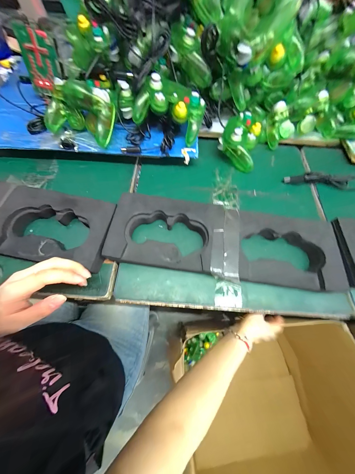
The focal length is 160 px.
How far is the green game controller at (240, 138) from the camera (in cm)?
36.2
